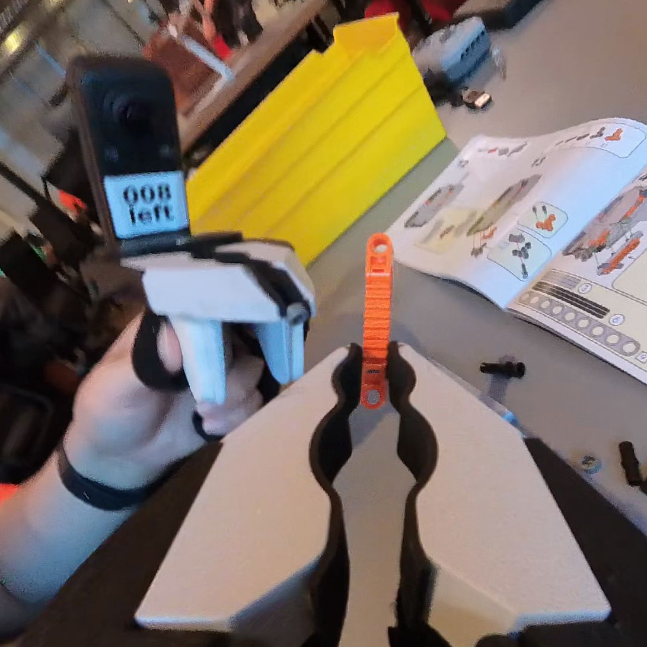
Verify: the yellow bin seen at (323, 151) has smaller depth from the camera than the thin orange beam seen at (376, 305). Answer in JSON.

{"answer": false}

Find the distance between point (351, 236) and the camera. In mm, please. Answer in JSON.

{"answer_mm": 460}

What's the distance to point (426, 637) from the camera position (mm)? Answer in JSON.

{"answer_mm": 164}

